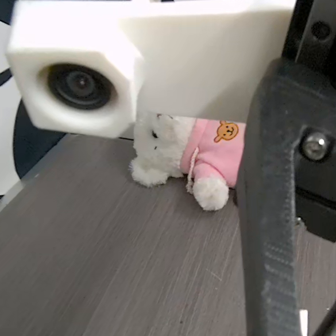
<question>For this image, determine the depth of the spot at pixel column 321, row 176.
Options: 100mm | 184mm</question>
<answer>100mm</answer>
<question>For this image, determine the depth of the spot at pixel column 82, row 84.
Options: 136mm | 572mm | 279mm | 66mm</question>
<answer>136mm</answer>
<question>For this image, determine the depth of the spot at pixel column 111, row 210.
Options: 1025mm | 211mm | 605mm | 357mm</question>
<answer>605mm</answer>
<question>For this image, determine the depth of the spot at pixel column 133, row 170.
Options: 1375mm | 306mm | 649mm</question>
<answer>649mm</answer>
